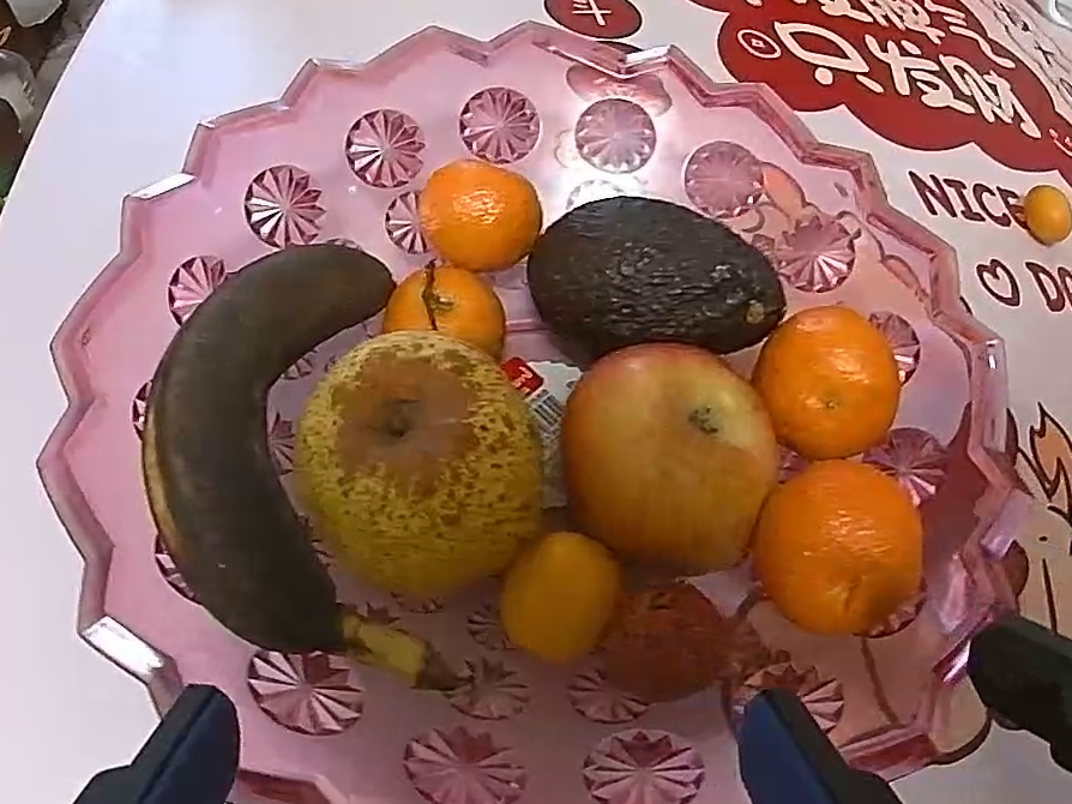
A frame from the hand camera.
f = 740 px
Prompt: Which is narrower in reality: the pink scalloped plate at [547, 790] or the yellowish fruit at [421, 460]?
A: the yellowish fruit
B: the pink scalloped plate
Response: A

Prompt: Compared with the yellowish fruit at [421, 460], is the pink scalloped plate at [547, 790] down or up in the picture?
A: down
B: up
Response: A

